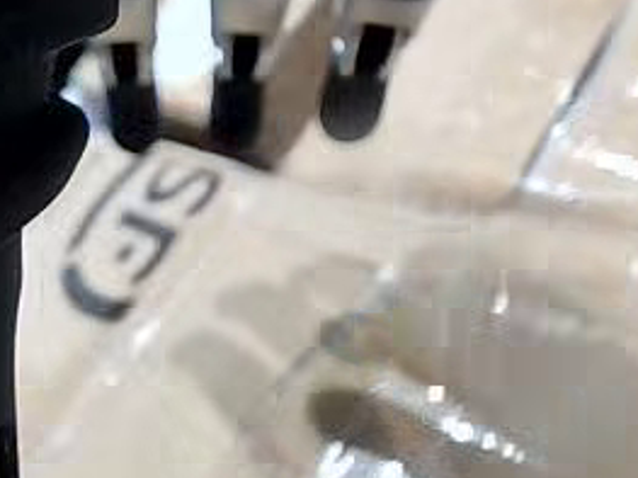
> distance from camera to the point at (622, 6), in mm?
approximately 212 mm
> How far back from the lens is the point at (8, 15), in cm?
approximately 5.1 cm
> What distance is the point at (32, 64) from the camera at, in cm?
approximately 5.5 cm
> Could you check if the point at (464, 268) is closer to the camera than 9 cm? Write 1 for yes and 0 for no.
0
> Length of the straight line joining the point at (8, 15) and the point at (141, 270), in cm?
approximately 19.4 cm
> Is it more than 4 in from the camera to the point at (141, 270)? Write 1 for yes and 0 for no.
1
